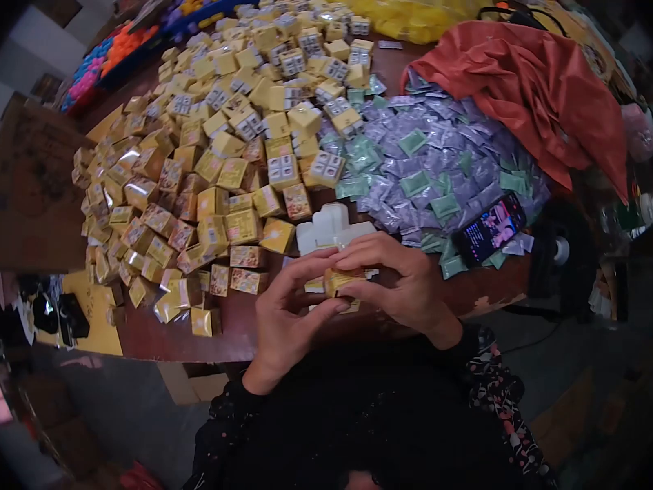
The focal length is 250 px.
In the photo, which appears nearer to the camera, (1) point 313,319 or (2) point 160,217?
(1) point 313,319

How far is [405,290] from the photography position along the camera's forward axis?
24.3cm

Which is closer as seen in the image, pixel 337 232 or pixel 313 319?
pixel 313 319

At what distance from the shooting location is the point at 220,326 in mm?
422

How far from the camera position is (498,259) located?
0.383 m

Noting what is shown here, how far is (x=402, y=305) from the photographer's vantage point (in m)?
0.244

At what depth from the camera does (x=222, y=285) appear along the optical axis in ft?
1.266

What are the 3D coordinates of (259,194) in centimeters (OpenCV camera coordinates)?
(-10.8, -8.2, 38.7)

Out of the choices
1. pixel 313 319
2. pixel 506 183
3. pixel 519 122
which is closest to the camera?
pixel 313 319

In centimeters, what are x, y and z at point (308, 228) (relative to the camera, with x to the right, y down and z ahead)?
(-3.0, -2.6, 40.5)

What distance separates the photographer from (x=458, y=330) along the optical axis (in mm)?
271

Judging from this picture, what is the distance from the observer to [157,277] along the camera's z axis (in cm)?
37.4

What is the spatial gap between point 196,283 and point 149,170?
20.5 centimetres

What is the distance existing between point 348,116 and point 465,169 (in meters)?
0.225

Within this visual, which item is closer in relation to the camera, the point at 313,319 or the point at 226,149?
the point at 313,319

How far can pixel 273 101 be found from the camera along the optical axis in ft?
1.209

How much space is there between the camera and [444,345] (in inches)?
10.86

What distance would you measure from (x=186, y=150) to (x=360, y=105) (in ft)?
1.092

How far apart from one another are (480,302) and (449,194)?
0.205 meters

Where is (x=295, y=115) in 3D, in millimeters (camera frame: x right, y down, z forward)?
(-48, -203, 353)

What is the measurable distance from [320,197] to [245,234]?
0.142 metres

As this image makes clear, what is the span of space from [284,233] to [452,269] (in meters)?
0.291

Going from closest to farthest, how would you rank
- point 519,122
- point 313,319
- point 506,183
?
point 313,319
point 519,122
point 506,183
